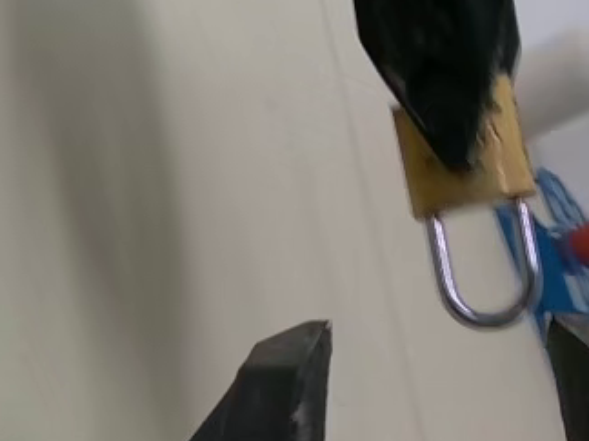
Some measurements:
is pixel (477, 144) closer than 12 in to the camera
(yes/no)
Yes.
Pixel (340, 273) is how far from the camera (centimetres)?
Roughly 32.6 cm.
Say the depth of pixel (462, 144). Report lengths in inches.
Roughly 4.9 in.
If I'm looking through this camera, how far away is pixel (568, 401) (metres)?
Roughly 0.087 m.
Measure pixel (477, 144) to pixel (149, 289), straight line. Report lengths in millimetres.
Roughly 131 mm.
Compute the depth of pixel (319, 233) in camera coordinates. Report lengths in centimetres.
Roughly 32.4 cm.
